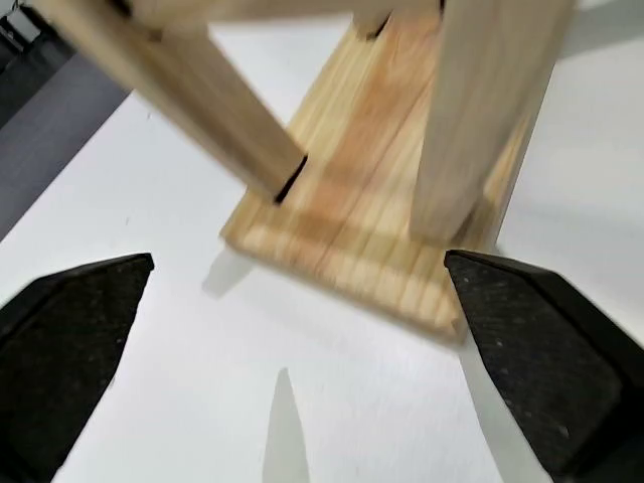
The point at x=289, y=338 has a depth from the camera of 0.163 meters.
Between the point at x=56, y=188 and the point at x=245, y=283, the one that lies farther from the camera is the point at x=56, y=188.
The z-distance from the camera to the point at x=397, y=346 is 0.141 meters.
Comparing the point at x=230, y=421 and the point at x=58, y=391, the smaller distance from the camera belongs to the point at x=58, y=391.
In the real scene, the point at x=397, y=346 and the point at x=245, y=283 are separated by 0.101 meters, point to point.
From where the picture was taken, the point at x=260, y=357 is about 0.164 meters away.
